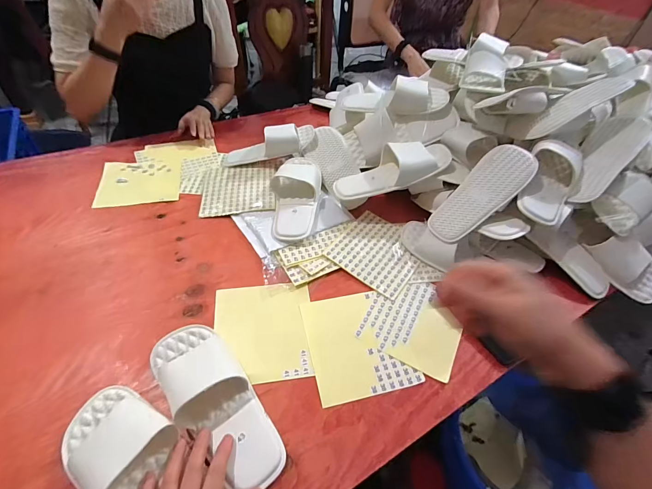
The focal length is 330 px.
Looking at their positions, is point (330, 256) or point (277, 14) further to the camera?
point (277, 14)

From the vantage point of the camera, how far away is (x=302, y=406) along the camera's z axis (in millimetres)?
457

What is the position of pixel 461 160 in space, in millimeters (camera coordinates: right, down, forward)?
(296, -184, 721)

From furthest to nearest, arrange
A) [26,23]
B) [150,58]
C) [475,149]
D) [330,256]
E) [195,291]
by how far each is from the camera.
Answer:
[26,23]
[150,58]
[475,149]
[330,256]
[195,291]

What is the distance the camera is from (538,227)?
2.116ft

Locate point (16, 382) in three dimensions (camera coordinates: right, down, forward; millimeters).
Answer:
(-416, 185, 444)

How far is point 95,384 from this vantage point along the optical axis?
0.454m

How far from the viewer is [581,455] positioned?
274 millimetres

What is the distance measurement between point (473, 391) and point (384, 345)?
5.59 inches

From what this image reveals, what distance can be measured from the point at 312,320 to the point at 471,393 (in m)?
0.260

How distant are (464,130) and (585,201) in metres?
0.270

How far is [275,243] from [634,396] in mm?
521

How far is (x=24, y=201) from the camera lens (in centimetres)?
66.8

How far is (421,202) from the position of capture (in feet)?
2.432

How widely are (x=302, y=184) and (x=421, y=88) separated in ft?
1.142

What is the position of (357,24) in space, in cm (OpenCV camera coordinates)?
(14.4, -99.5, 149.3)

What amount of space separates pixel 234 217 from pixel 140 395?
358 millimetres

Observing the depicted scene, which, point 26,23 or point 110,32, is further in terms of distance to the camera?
point 26,23

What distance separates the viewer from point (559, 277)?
629 mm

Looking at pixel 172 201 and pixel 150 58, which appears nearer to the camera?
pixel 172 201

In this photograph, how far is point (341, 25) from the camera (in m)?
1.488

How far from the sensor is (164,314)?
0.531 metres

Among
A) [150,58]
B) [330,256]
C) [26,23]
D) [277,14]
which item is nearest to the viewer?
[330,256]
